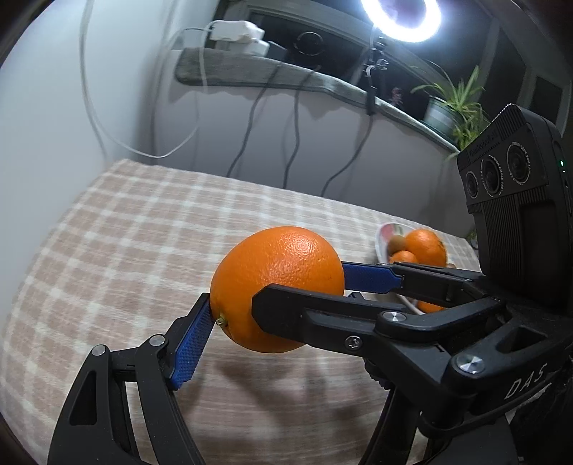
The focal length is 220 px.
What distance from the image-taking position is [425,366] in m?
0.034

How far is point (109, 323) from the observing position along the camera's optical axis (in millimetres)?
125

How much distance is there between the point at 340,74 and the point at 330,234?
0.443 m

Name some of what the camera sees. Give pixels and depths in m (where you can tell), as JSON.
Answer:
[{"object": "large orange", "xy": [276, 260], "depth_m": 0.094}, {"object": "ring light", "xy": [400, 18]}, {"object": "plant", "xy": [455, 104]}, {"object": "tablecloth", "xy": [125, 233], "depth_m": 0.191}, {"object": "white plate", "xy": [381, 243], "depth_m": 0.260}]

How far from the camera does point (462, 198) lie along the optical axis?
58.3 centimetres

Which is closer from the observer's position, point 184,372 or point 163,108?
point 184,372

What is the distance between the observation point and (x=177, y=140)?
1.398 feet

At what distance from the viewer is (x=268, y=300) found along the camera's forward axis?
0.073m

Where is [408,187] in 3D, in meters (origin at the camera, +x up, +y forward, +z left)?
(0.148, 0.553, -0.367)

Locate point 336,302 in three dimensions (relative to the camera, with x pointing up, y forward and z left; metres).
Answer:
(-0.020, 0.064, -0.016)

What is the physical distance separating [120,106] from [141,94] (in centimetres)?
7.4

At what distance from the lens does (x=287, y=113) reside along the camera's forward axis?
411mm

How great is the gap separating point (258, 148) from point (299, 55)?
28.5 cm

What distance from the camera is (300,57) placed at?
416 millimetres

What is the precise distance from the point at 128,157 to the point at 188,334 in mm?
411

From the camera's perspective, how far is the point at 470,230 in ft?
2.299

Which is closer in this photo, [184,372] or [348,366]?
[184,372]

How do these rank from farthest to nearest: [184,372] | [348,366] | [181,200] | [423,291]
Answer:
[181,200] > [348,366] > [423,291] > [184,372]
